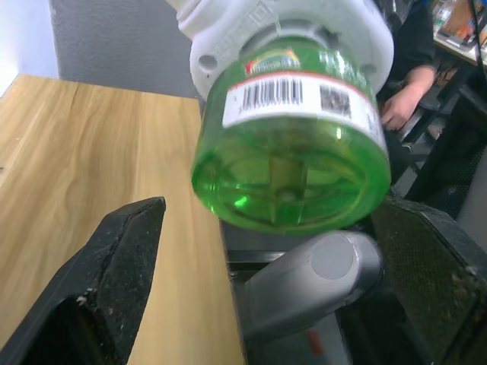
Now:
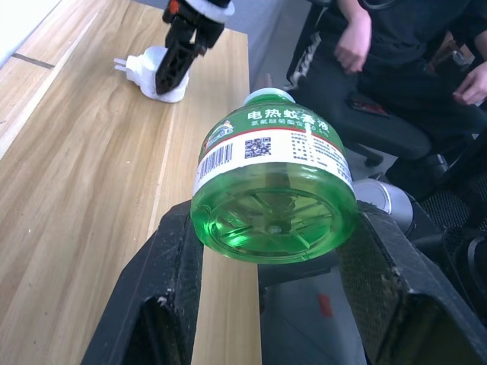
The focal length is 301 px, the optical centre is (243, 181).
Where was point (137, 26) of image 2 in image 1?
[87, 109]
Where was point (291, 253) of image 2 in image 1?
on the gripper
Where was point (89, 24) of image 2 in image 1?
[37, 115]
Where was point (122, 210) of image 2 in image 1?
hidden
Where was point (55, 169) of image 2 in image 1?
[12, 289]
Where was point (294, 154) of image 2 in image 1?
moved
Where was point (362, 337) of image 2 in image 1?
on the gripper
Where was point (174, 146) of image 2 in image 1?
hidden
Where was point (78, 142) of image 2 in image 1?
[37, 251]
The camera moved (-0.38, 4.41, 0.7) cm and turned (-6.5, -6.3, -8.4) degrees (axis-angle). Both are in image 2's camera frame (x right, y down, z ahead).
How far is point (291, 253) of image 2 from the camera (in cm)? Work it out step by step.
Match in image 1: it moves with the camera, so can't triangulate
Depth by eye ~ 8.8 cm
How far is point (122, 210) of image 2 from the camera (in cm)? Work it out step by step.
Match in image 1: hidden, so can't triangulate
Depth by eye ~ 26.1 cm
